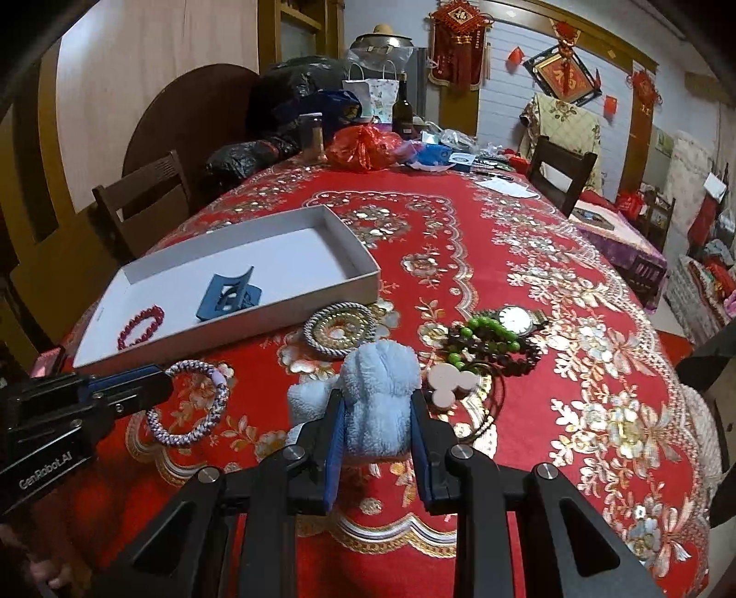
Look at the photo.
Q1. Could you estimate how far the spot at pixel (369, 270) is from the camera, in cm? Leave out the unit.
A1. 27.6

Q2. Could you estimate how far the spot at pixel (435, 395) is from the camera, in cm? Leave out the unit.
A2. 18.9

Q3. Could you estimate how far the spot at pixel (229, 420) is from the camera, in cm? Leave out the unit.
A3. 18.0

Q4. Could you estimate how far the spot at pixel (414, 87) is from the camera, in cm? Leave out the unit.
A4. 140.8

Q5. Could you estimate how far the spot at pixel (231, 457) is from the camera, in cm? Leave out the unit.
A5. 16.0

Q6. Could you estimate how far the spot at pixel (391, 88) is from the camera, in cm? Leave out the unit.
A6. 85.3

